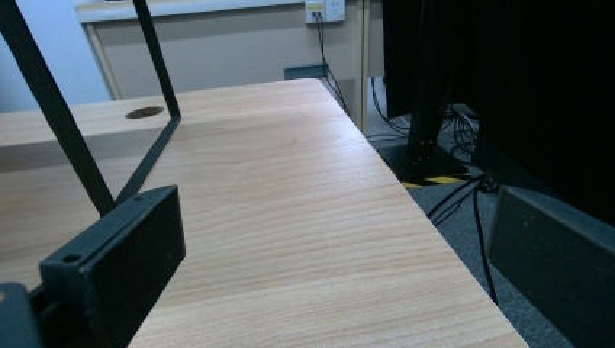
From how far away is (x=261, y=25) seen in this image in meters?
1.38

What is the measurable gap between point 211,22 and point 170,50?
22.3cm

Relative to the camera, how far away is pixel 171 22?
4.396ft

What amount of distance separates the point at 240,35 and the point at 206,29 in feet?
0.47

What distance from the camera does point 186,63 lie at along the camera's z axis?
142.7 cm

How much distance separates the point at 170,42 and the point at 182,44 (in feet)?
0.16

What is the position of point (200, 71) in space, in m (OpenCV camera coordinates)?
(-0.489, -0.471, 1.451)

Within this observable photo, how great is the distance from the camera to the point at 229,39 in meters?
1.39

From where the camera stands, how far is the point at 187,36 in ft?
4.51

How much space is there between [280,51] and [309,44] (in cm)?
13.6

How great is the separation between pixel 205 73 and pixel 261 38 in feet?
1.01

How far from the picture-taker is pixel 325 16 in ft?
4.50

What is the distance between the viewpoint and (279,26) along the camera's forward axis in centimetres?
138.4

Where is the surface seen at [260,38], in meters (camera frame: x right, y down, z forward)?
(-0.207, -0.603, 1.400)

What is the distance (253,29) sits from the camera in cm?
138.0

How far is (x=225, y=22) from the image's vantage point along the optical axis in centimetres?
135.8

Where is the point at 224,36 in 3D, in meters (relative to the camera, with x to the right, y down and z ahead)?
(-0.365, -0.603, 1.385)
